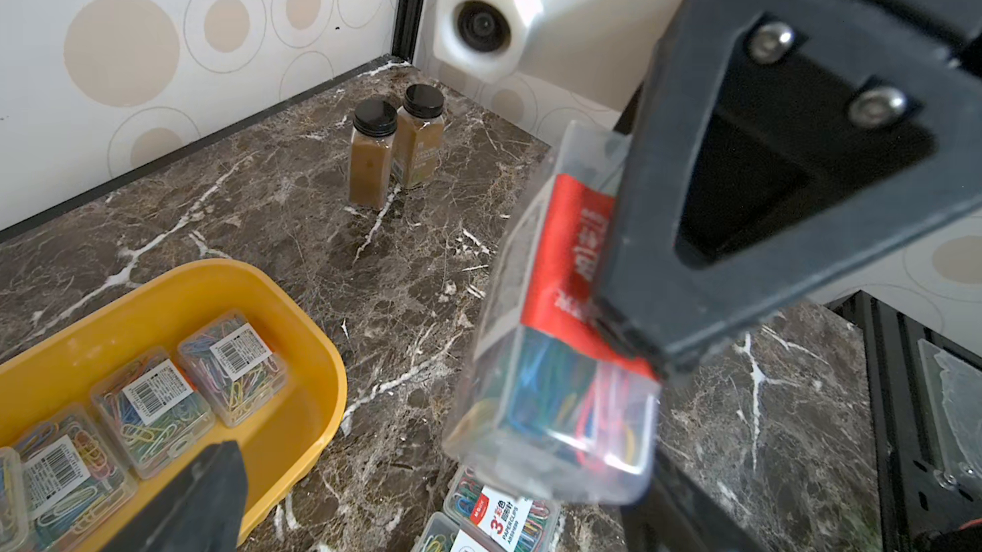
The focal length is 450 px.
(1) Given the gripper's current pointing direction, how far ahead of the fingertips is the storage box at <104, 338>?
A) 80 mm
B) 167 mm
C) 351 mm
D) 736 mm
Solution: B
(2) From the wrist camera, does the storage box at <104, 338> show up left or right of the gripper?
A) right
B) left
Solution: B
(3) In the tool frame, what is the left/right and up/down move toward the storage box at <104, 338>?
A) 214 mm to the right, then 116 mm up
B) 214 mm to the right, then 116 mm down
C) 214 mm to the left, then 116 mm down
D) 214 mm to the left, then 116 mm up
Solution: C
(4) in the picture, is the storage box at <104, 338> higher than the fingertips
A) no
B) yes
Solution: B
